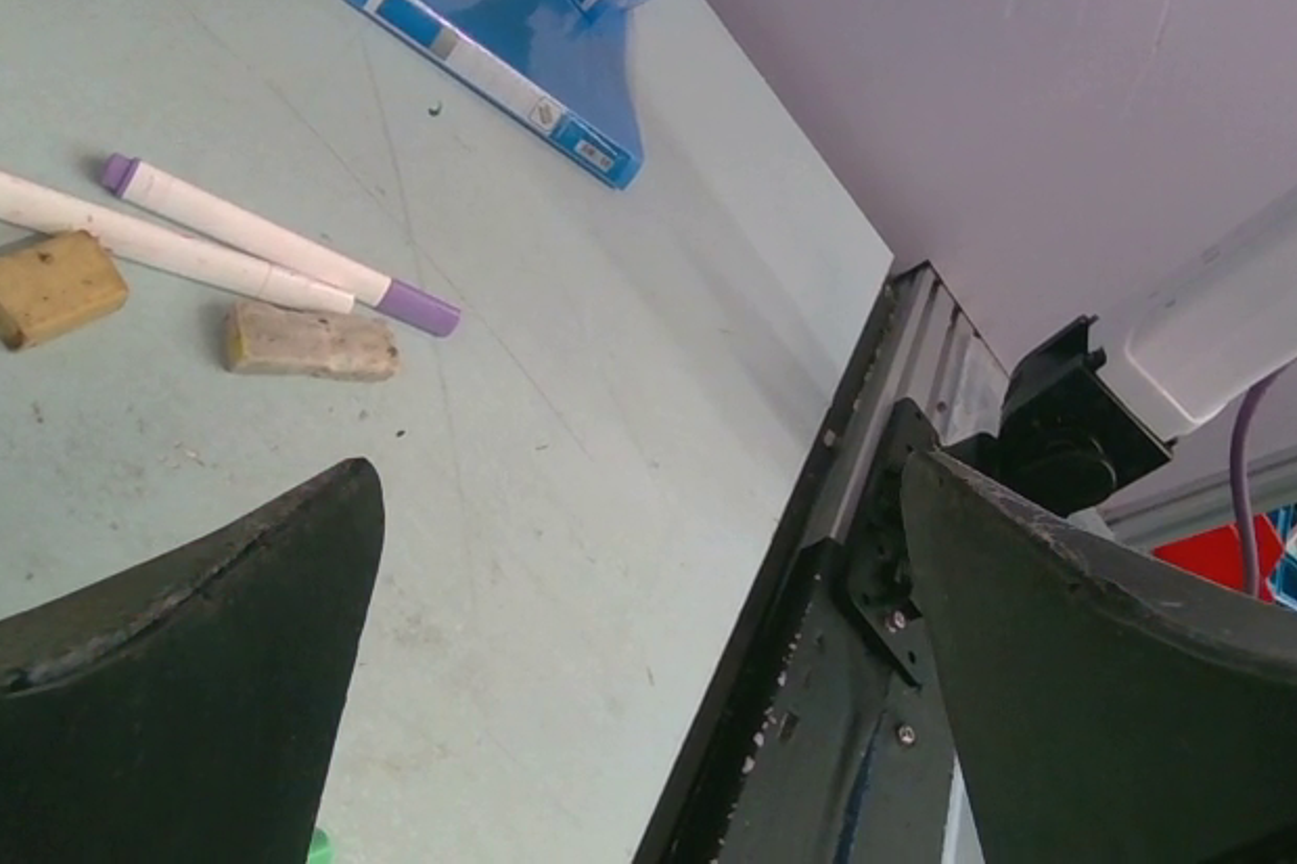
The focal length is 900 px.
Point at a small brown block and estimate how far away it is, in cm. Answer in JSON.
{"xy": [49, 287], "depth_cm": 23.1}
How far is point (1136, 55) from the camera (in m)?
0.64
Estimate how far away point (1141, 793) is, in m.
0.08
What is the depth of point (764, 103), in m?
0.68
